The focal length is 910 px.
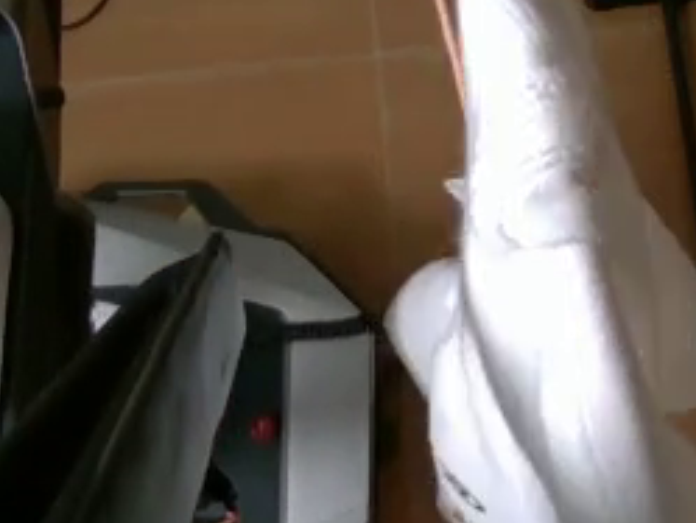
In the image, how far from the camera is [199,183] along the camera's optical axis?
1332mm

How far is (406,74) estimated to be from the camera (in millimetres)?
1459

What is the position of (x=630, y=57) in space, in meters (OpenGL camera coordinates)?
(0.435, 0.316, -1.375)

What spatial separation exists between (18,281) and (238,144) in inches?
39.42

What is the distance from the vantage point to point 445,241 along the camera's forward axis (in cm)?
139.4

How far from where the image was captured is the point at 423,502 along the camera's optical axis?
125.5 cm

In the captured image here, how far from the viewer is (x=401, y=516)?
1269 mm

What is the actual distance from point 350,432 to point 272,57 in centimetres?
68.4

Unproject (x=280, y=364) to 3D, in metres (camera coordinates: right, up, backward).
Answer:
(-0.078, -0.126, -1.145)

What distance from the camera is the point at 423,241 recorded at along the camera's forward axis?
139.6 centimetres

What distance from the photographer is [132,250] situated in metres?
1.152

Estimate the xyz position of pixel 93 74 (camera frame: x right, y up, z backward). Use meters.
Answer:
(-0.384, 0.289, -1.520)

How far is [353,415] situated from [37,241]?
60.3cm

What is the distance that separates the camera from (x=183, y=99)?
1.496m

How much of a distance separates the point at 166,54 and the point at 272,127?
0.206m

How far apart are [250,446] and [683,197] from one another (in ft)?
2.337

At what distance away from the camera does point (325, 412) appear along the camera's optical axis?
1.067 m
